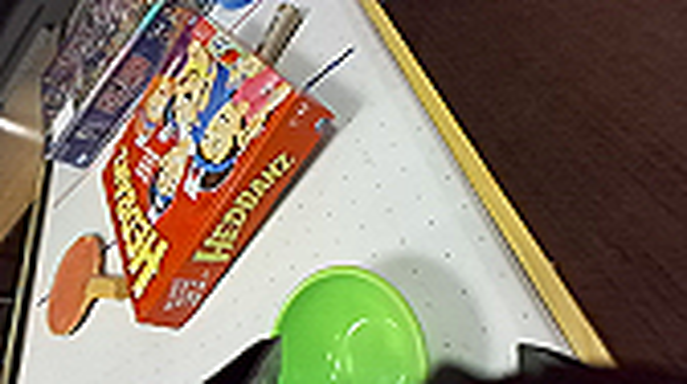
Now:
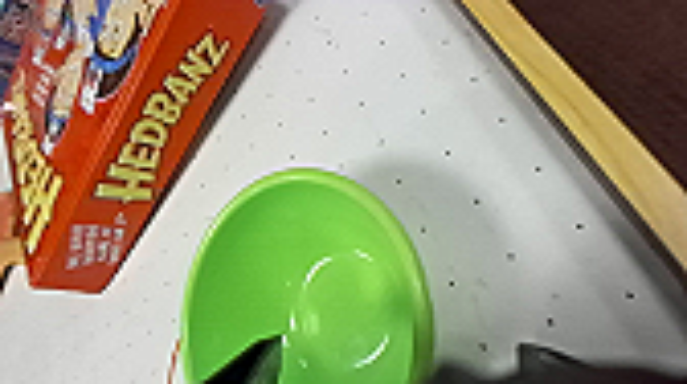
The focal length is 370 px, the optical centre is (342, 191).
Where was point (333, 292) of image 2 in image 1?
[366, 344]
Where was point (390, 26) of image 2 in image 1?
[410, 158]
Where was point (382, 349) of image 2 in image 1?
[399, 383]
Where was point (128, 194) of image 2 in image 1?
[214, 257]
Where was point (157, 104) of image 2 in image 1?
[243, 197]
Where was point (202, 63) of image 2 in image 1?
[276, 170]
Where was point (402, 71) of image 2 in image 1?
[418, 193]
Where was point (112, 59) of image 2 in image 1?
[213, 163]
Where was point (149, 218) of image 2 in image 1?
[223, 274]
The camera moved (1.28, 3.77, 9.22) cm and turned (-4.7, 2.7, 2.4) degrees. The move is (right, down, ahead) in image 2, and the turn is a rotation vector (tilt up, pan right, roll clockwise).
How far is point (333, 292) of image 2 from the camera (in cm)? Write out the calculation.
Match in image 1: (366, 344)
Lens distortion: small
Without the rotation = (366, 344) rotated by (4.7, -2.7, -2.4) degrees = (354, 309)
Parallax in x = 354 − 333 = 21 px
Pixels from centre = 354 − 342 = 12 px
Depth = (focal length × move right − pixels from centre × move ahead) ÷ parallax = (370 × 1.28 − 12 × 9.22) ÷ 21 = (473.6 − 110.64) ÷ 21 = 362.96 ÷ 21 = 17.3 cm
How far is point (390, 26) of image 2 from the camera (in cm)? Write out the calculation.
Match in image 1: (410, 158)
Lens distortion: small
Without the rotation = (410, 158) rotated by (4.7, -2.7, -2.4) degrees = (391, 125)
Parallax in y = 125 − 26 = 99 px
Pixels from centre = 125 − 191 = -66 px
Depth = (focal length × move down − pixels from centre × move ahead) ÷ parallax = (370 × 3.77 − (-66) × 9.22) ÷ 99 = (1394.9 − (-608.52)) ÷ 99 = 2003.42 ÷ 99 = 20.2 cm
